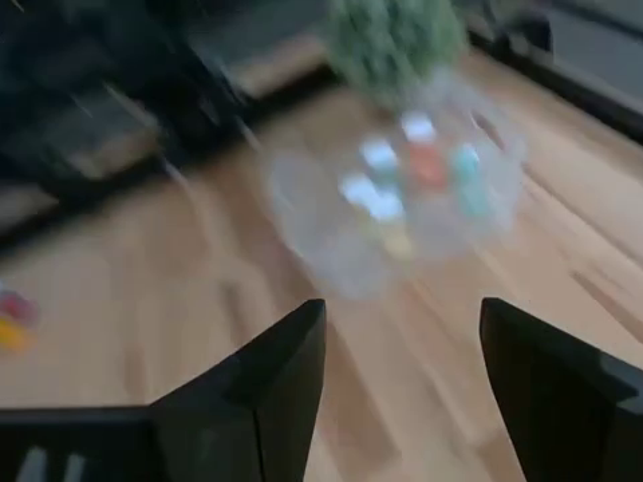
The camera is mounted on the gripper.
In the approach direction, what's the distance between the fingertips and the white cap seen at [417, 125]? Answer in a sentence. Looking down the gripper's axis, the fingertips are behind the white cap seen at [417, 125] by 12.2 in.
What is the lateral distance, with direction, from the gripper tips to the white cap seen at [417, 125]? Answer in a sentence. For the fingers to line up with the white cap seen at [417, 125], the hand should shift 1.3 in to the right.
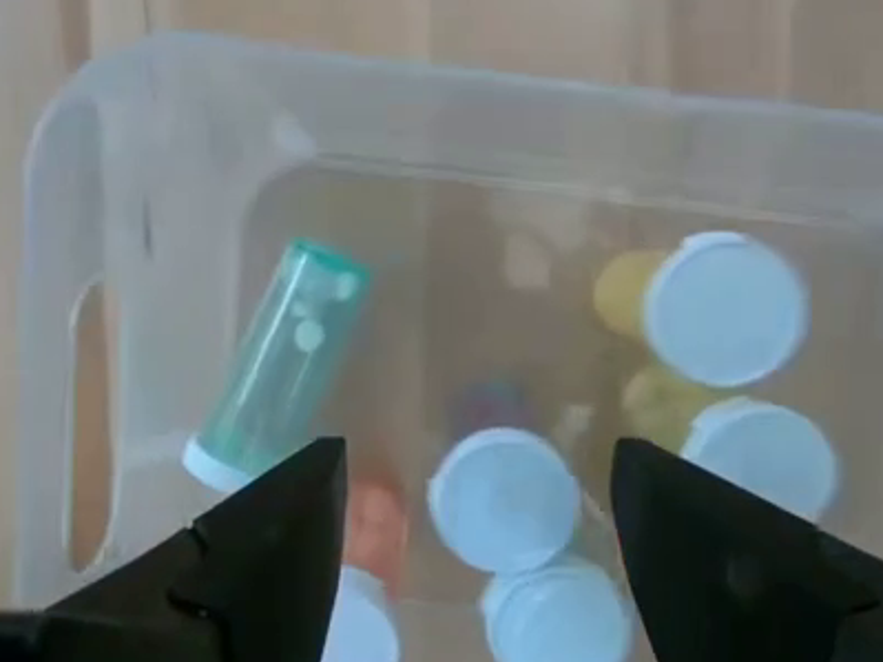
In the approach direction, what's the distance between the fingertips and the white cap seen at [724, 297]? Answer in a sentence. Looking down the gripper's axis, the fingertips are behind the white cap seen at [724, 297] by 0.9 in.
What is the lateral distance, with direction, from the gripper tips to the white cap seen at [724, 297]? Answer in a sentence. For the fingers to line up with the white cap seen at [724, 297], the hand should shift 1.6 in to the right.
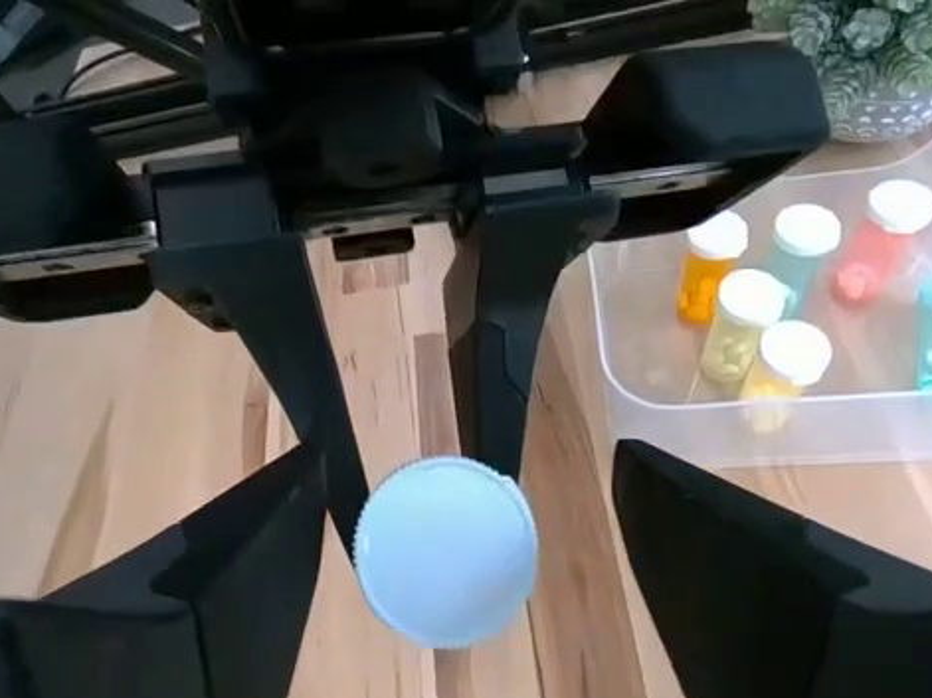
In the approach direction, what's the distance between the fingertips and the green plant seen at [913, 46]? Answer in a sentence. Looking down the gripper's axis, the fingertips are behind the green plant seen at [913, 46] by 9.3 in.
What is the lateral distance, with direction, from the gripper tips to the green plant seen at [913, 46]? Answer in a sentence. For the fingers to line up with the green plant seen at [913, 46], the hand should shift 8.7 in to the right.
